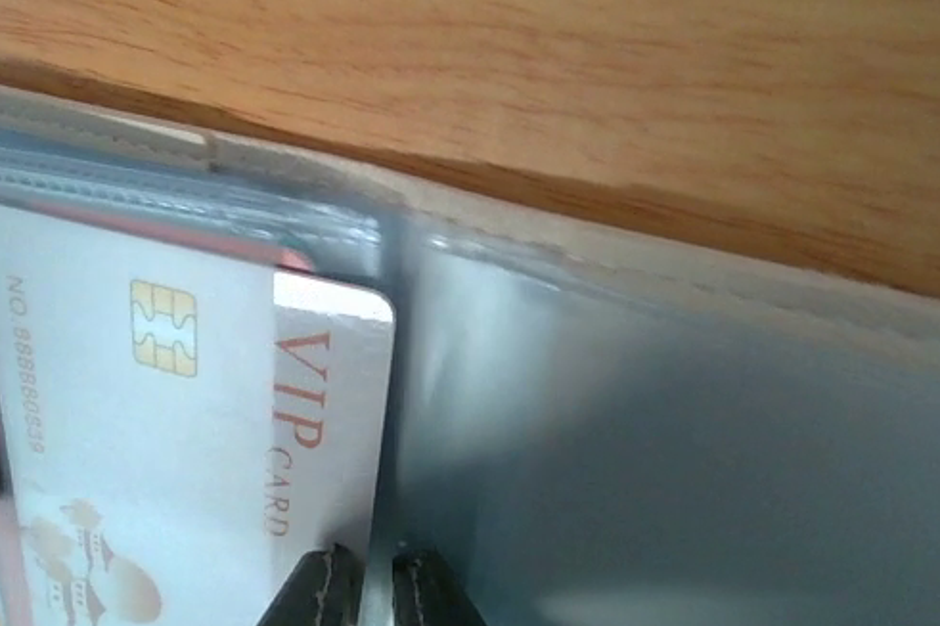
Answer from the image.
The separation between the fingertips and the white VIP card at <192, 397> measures 3 centimetres.
